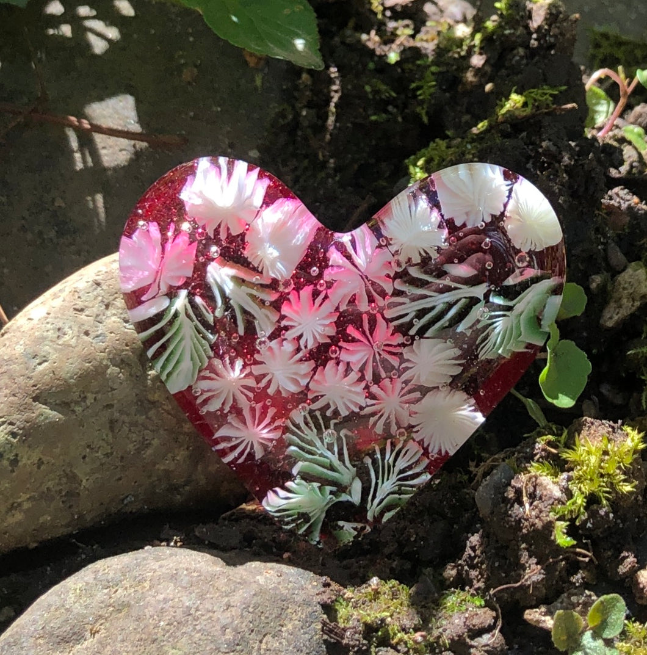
Judging by the image, how wide do you think the fused glass heart at (x=339, y=328) is?
[A] 7.0cm
[B] 10.2cm

[A]

Quick one: depth of the small plant at (x=565, y=356)?
[A] 4.2cm
[B] 17.2cm
[C] 34.9cm
[D] 8.4cm

[B]

